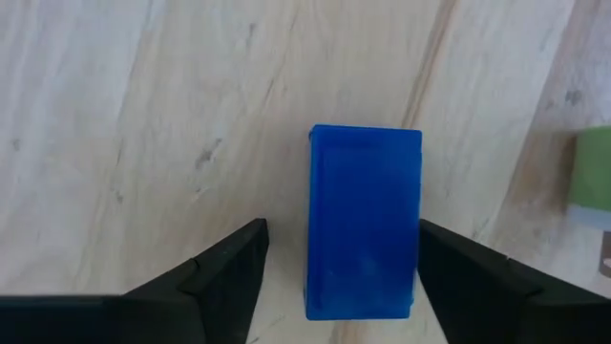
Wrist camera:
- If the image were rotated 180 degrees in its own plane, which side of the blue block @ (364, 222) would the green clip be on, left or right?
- Left
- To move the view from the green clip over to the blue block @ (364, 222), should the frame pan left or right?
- Left
